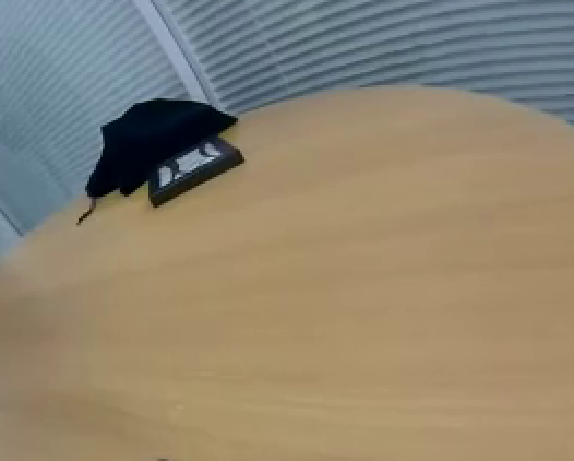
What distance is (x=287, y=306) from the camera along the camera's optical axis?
0.558 feet

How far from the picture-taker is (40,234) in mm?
517

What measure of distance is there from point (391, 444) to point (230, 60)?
701 millimetres

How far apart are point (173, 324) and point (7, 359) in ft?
0.574

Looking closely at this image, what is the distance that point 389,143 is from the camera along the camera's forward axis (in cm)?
30.3

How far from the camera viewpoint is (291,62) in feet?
2.100

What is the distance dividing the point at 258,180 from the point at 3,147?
1105 mm

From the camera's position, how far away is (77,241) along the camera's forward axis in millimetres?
380

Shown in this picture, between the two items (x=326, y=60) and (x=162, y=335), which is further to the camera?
(x=326, y=60)

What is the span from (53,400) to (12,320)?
0.188m

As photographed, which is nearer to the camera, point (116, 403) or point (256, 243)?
point (116, 403)

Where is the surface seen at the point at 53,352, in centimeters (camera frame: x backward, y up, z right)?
(-18.6, -8.4, -16.5)

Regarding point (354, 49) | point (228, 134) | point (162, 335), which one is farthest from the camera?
point (354, 49)

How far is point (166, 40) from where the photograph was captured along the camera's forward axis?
638mm

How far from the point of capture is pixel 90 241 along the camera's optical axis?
0.358m

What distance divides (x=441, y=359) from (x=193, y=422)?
0.102m

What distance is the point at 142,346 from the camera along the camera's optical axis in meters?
0.170

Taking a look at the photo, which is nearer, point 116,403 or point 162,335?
point 116,403

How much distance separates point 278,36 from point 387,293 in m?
0.593

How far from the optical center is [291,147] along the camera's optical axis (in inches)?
14.54

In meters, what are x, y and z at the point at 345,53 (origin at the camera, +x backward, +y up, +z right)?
(-0.610, 0.307, 0.116)

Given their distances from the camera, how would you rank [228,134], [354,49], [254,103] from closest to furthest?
[228,134] < [354,49] < [254,103]

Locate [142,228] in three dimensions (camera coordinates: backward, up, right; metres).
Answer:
(-0.327, 0.007, -0.146)
